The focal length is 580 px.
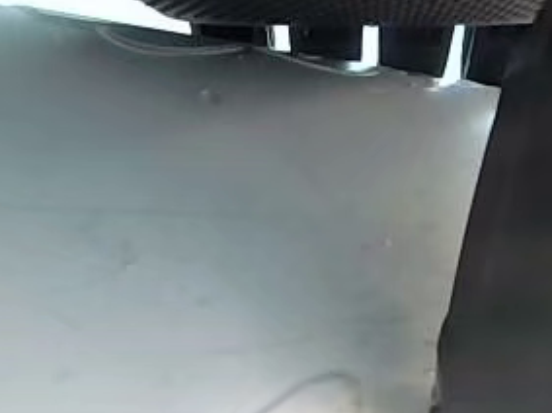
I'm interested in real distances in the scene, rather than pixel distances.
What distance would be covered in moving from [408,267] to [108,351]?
0.04m

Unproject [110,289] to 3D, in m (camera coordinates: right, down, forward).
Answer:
(-0.019, 0.010, 0.073)

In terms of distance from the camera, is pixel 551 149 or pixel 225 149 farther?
pixel 225 149

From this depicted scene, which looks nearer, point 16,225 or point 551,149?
point 551,149

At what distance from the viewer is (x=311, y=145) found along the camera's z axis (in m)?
0.08

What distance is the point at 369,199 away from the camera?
7.7cm

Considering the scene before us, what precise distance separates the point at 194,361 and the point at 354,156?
3.3cm

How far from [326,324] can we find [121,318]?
25 millimetres

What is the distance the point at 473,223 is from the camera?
5.9 centimetres

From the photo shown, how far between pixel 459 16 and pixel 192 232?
0.144ft

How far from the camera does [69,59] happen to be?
7.5cm

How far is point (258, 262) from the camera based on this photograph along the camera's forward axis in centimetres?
7.5

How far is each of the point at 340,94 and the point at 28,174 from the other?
0.04 metres

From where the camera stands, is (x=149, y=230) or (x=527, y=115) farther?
(x=149, y=230)

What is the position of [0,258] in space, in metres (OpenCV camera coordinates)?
(-0.031, 0.006, 0.071)

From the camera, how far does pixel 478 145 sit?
82mm

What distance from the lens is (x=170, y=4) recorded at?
2.98 inches

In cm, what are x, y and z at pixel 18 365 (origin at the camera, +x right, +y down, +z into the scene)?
(-2.9, 1.8, 7.2)

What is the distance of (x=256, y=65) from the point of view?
0.260 ft

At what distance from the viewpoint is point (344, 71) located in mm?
82

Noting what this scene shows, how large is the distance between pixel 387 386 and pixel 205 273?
0.03 metres
